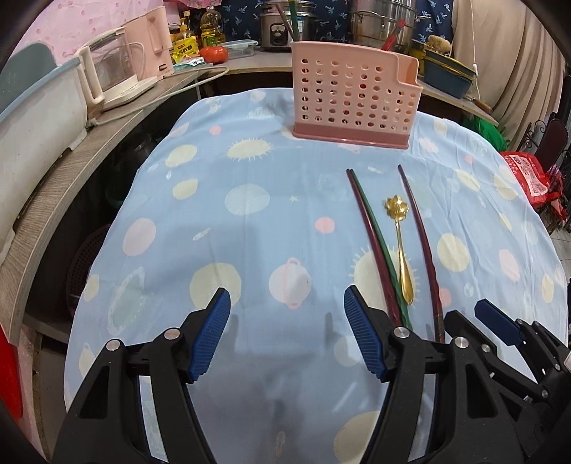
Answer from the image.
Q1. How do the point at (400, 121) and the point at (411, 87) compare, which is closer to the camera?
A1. point at (411, 87)

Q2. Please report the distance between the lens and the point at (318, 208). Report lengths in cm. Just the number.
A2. 22.2

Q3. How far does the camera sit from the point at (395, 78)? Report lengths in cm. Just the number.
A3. 20.6

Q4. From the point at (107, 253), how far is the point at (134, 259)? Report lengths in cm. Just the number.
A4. 4.9

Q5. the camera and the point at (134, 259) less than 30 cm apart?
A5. Yes.

